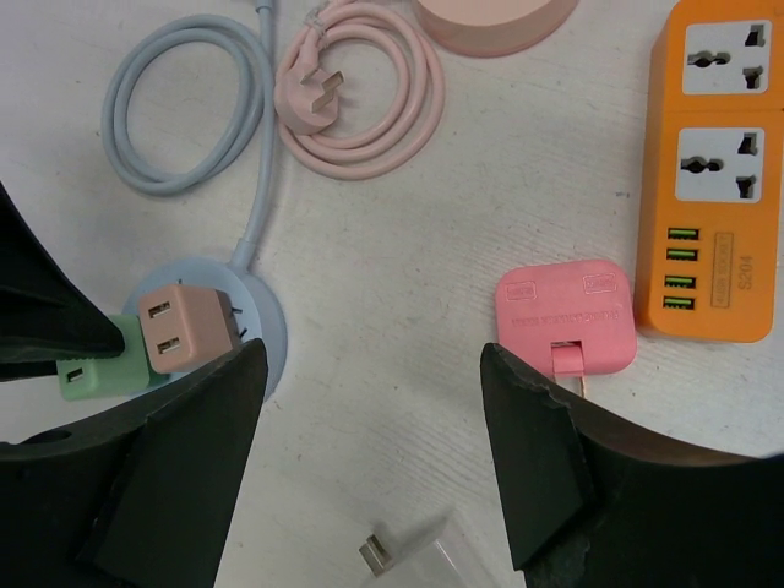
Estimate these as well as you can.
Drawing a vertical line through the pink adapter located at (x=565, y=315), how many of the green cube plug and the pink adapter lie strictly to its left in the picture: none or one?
One

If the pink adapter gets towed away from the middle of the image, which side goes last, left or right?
Left

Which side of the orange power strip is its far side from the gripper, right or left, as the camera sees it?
Right

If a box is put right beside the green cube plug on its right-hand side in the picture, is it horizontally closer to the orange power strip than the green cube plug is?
Yes

